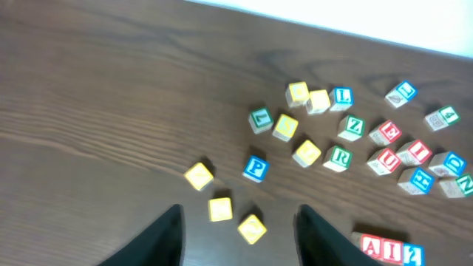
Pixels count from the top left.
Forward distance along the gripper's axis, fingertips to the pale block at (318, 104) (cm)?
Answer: 31.0 cm
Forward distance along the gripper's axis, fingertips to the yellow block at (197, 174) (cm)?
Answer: 22.3 cm
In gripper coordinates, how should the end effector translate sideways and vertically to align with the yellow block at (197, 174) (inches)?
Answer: 2.4 in left; 5.5 in down
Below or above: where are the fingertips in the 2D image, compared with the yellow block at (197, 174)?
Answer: below
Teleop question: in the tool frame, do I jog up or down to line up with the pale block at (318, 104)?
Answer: down
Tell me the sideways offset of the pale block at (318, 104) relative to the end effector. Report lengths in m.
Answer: 0.133 m right
